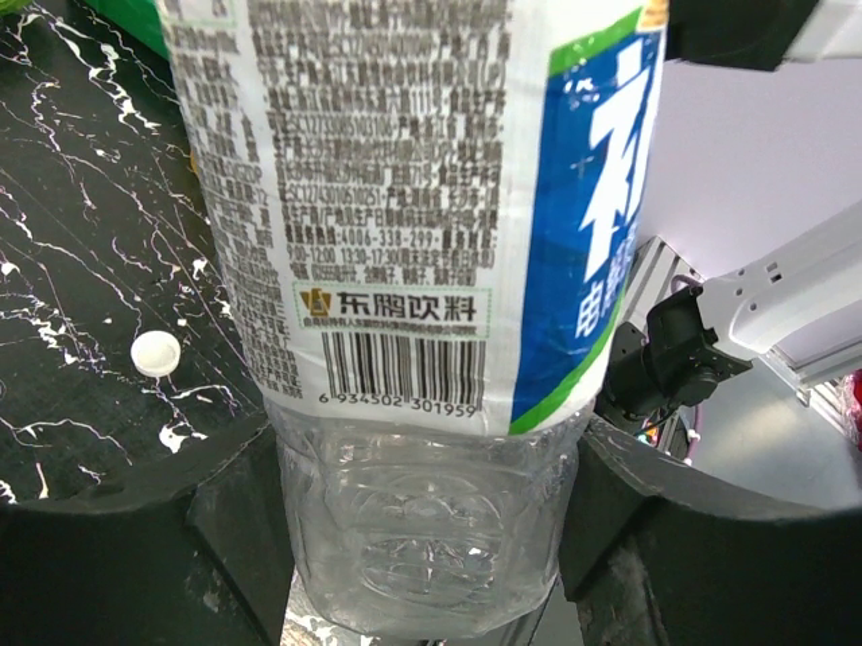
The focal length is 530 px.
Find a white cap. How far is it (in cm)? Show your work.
Location: (156, 350)
Opposite edges: (155, 331), (155, 377)
Apparent span = 377 − 331 = 46 px
Actual span ≈ 3.5 cm
Depth = focal length × actual span / apparent span = 530 × 3.5 / 46 = 40.3 cm
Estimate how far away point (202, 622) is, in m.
0.076
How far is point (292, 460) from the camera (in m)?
0.095
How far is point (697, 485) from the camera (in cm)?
7.9
